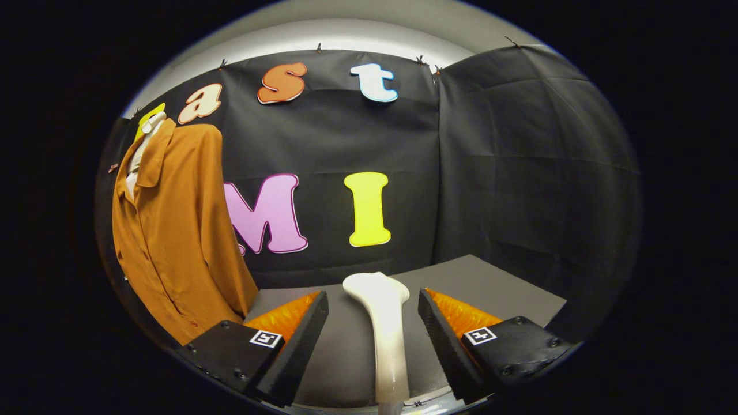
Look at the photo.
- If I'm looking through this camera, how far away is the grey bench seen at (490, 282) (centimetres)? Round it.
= 29
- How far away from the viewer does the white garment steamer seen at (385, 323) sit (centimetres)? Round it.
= 19
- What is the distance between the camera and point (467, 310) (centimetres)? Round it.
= 10
